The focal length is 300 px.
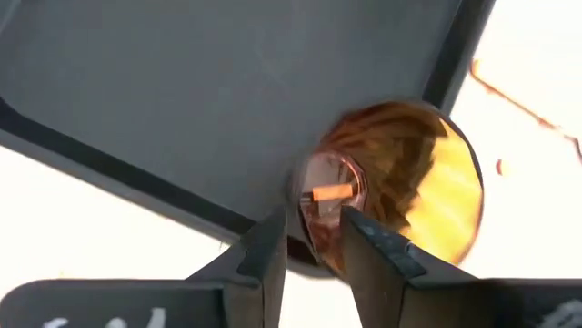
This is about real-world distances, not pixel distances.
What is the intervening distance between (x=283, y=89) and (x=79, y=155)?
0.158 m

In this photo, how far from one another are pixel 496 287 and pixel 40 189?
27.0 cm

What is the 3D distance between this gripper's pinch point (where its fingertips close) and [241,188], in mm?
132

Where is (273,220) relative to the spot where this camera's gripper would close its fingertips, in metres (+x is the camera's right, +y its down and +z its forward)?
(-0.015, -0.002, -0.019)

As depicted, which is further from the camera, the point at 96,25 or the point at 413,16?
the point at 413,16

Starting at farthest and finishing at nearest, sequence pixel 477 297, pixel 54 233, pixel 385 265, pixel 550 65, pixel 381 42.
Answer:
pixel 550 65 → pixel 381 42 → pixel 54 233 → pixel 385 265 → pixel 477 297

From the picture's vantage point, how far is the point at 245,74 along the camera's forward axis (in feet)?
0.776

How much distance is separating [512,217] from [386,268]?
10.78 inches

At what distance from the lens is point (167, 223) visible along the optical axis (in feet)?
0.738

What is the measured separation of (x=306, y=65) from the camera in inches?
9.63

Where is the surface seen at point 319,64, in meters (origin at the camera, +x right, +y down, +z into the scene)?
(0.026, -0.085, 0.246)

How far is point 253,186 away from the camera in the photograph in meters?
0.234

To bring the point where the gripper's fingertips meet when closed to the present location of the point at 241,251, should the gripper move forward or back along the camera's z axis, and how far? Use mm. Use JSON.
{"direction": "back", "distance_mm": 40}

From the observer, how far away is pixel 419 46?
261mm

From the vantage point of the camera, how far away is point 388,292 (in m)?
0.070

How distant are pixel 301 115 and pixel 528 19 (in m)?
0.247

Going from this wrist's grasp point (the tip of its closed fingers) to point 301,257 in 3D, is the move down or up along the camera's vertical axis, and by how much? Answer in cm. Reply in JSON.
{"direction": "down", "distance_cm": 5.1}

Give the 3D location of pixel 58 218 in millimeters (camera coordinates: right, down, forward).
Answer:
(-168, 38, 213)

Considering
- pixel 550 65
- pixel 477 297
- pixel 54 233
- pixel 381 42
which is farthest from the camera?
pixel 550 65

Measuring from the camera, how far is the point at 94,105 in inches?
8.58

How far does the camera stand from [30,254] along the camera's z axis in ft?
0.688

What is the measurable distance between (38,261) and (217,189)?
0.447ft

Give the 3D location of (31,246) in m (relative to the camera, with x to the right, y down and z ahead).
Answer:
(-0.185, 0.058, 0.210)

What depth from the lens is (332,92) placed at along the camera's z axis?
24.7cm

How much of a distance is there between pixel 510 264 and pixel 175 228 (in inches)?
11.76

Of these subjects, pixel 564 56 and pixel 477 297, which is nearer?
pixel 477 297

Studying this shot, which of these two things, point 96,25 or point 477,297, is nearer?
point 477,297
